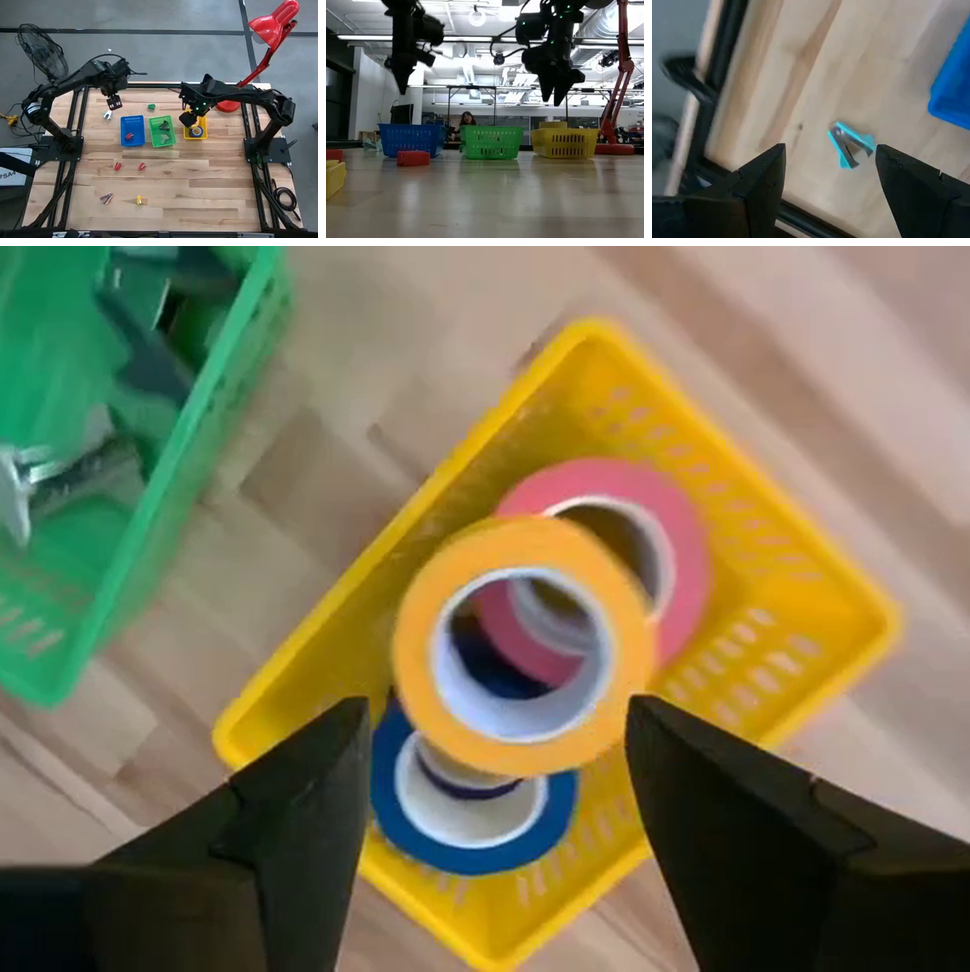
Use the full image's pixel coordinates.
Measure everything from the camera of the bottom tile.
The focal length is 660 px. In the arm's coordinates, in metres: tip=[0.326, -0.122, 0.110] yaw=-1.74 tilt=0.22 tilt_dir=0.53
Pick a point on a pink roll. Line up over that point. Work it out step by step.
Pink roll: pixel (667, 530)
Spot straight below the gripper: (522, 632)
Error right in the image ≈ 0.036 m
Error up in the image ≈ 0.027 m
Image right, in the arm's axes = (cos(yaw), sin(yaw)) = (cos(-1.74), sin(-1.74)) = (-0.168, -0.986)
Image up, in the arm's axes = (-sin(yaw), cos(yaw)) = (0.986, -0.168)
Move = error right × image right + error up × image up = 0.036 × (-0.168, -0.986) + 0.027 × (0.986, -0.168) = (0.021, -0.040) m
Goal = tip + move = (0.326, -0.122) + (0.021, -0.040) = (0.347, -0.162) m
Distance to move = √(0.021² + (-0.040)²) = 0.045 m
Already lined up (within 0.02 m)? 0.045 ≥ 0.02, so no
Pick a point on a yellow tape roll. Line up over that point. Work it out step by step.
Yellow tape roll: pixel (526, 639)
Spot straight below the gripper: (522, 632)
Error right in the image ≈ 0.001 m
Error up in the image ≈ -0.002 m
Image right, in the arm's axes = (cos(yaw), sin(yaw)) = (cos(-1.74), sin(-1.74)) = (-0.168, -0.986)
Image up, in the arm's axes = (-sin(yaw), cos(yaw)) = (0.986, -0.168)
Move = error right × image right + error up × image up = 0.001 × (-0.168, -0.986) + (-0.002) × (0.986, -0.168) = (-0.002, -0.001) m
Goal = tip + move = (0.326, -0.122) + (-0.002, -0.001) = (0.324, -0.123) m
Distance to move = √((-0.002)² + (-0.001)²) = 0.002 m
Already lined up (within 0.02 m)? 0.002 < 0.02, so yes
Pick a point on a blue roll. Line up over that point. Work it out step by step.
Blue roll: pixel (466, 811)
Spot straight below the gripper: (522, 632)
Error right in the image ≈ -0.016 m
Error up in the image ≈ -0.060 m
Image right, in the arm's axes = (cos(yaw), sin(yaw)) = (cos(-1.74), sin(-1.74)) = (-0.168, -0.986)
Image up, in the arm's axes = (-sin(yaw), cos(yaw)) = (0.986, -0.168)
Move = error right × image right + error up × image up = -0.016 × (-0.168, -0.986) + (-0.060) × (0.986, -0.168) = (-0.056, 0.026) m
Goal = tip + move = (0.326, -0.122) + (-0.056, 0.026) = (0.270, -0.096) m
Distance to move = √((-0.056)² + 0.026²) = 0.062 m
Already lined up (within 0.02 m)? 0.062 ≥ 0.02, so no
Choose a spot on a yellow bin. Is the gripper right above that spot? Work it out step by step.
Yellow bin: pixel (758, 651)
Spot straight below the gripper: (522, 632)
Error right in the image ≈ 0.070 m
Error up in the image ≈ -0.009 m
Image right, in the arm's axes = (cos(yaw), sin(yaw)) = (cos(-1.74), sin(-1.74)) = (-0.168, -0.986)
Image up, in the arm's axes = (-sin(yaw), cos(yaw)) = (0.986, -0.168)
Move = error right × image right + error up × image up = 0.070 × (-0.168, -0.986) + (-0.009) × (0.986, -0.168) = (-0.021, -0.068) m
Goal = tip + move = (0.326, -0.122) + (-0.021, -0.068) = (0.305, -0.190) m
Distance to move = √((-0.021)² + (-0.068)²) = 0.071 m
Lined up (within 0.02 m)? 0.071 ≥ 0.02, so no
